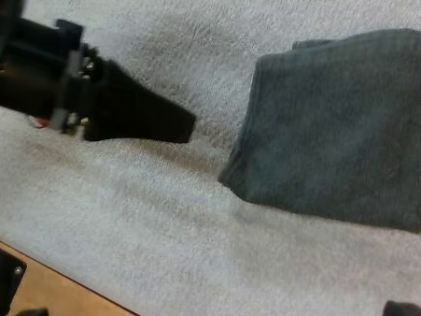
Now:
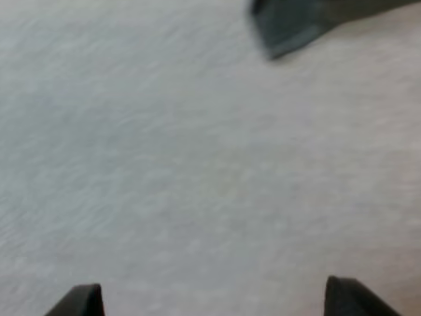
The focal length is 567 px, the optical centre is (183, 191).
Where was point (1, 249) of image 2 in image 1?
[260, 27]
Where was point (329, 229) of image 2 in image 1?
out of view
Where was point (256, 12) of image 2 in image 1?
out of view
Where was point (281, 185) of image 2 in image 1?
out of view
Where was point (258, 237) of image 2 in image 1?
out of view
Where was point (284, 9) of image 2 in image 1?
out of view
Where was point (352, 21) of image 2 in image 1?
out of view
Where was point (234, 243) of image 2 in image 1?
out of view
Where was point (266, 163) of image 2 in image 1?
out of view
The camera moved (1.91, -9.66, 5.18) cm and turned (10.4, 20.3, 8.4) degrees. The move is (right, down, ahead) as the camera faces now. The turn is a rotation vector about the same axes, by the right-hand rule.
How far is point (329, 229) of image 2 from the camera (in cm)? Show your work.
Match in image 1: out of view, so can't triangulate
Estimated depth ≈ 41.8 cm
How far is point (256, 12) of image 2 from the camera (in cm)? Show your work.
Match in image 1: out of view, so can't triangulate
Estimated depth ≈ 46.6 cm
